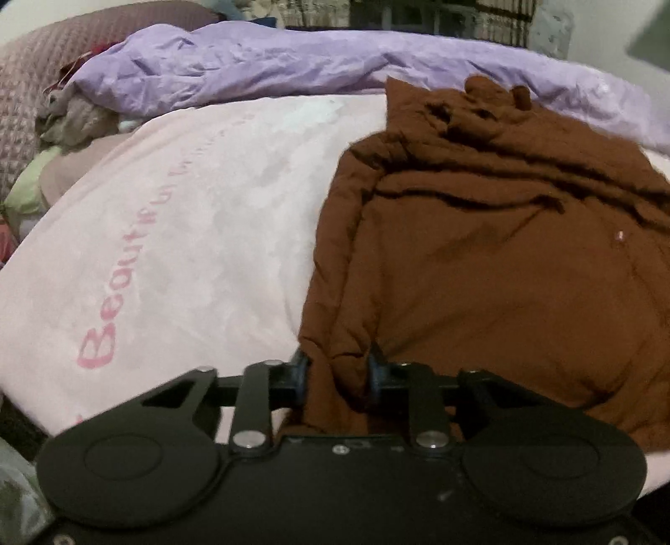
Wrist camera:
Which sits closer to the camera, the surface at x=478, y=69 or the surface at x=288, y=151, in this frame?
surface at x=288, y=151
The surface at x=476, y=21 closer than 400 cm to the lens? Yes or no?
yes
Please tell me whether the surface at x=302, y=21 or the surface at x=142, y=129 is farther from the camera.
surface at x=302, y=21
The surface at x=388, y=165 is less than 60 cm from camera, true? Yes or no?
yes
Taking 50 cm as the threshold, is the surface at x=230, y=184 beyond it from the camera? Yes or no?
no
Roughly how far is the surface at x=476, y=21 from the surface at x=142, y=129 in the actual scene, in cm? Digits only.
255.6
